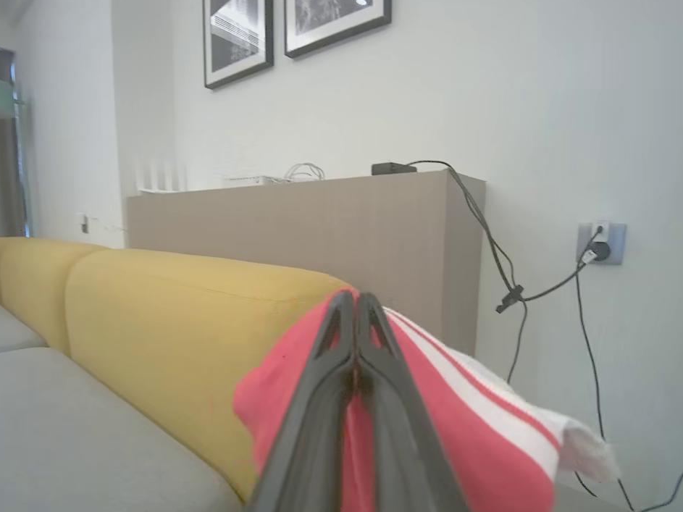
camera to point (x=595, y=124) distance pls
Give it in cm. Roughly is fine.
74 cm
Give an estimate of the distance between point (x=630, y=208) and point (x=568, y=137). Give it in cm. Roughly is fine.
20 cm
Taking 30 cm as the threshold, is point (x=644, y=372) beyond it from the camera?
Yes
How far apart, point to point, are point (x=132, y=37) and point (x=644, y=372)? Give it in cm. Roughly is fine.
232 cm
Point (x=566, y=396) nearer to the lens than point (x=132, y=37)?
Yes
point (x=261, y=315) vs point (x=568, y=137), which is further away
Point (x=568, y=137)
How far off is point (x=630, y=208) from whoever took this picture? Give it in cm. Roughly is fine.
72 cm
